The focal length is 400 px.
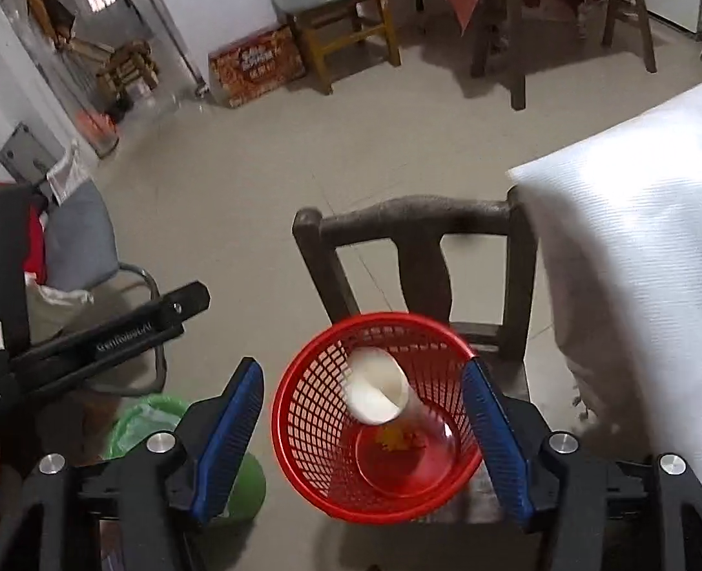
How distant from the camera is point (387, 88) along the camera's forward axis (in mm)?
1462

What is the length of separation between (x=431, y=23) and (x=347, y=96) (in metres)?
0.770

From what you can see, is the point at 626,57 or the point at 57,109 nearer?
the point at 626,57

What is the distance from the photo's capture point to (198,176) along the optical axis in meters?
1.474

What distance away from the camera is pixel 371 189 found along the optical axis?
1152 millimetres

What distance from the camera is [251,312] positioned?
1.016 m

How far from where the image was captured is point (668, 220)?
79 millimetres

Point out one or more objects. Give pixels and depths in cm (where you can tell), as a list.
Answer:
- dark wooden chair (415, 218): 39.1 cm
- white paper cup (376, 385)
- round red plastic mesh basket (376, 418)

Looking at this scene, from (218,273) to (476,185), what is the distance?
787 mm

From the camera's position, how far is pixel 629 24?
137.3 centimetres

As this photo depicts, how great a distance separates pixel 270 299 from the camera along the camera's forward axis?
1.026m

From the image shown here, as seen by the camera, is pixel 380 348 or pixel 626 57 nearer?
pixel 380 348

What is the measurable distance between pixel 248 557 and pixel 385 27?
1.847m

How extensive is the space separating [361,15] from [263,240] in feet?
4.255

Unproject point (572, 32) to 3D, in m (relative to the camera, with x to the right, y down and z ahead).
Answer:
(1.078, -1.224, 1.431)

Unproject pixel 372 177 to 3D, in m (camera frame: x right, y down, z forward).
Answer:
(0.066, -0.328, 1.183)

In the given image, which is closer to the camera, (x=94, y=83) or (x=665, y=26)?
(x=665, y=26)

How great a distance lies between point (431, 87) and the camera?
1394 mm
